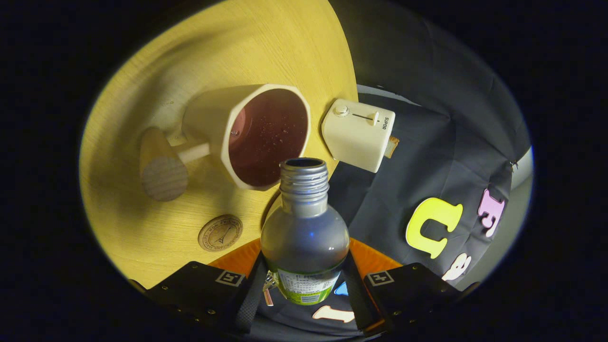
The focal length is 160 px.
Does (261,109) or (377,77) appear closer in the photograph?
(261,109)

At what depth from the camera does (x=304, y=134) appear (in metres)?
0.135

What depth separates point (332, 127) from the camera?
362mm

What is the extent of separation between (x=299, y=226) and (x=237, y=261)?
5.9 cm

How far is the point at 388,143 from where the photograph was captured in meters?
0.374

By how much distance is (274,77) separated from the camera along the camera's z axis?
20.1 cm

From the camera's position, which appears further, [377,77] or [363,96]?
[363,96]

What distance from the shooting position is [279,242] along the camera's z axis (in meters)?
0.091

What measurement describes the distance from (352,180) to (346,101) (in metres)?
0.406

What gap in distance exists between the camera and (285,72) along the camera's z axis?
0.702ft

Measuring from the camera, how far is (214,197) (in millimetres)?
198

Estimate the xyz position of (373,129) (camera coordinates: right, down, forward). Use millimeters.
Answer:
(148, -123, 316)

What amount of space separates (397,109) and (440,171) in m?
0.465

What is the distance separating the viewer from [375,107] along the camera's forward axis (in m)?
0.329

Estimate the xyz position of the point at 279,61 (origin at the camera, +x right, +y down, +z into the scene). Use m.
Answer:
(-0.048, -0.223, 0.189)

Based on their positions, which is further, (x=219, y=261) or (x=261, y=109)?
(x=261, y=109)

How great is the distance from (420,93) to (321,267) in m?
0.999

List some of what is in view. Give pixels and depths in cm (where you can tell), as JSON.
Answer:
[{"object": "cup", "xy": [266, 135], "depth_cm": 15.5}, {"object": "uncapped bottle", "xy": [304, 232], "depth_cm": 8.9}, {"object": "table", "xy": [142, 228]}]
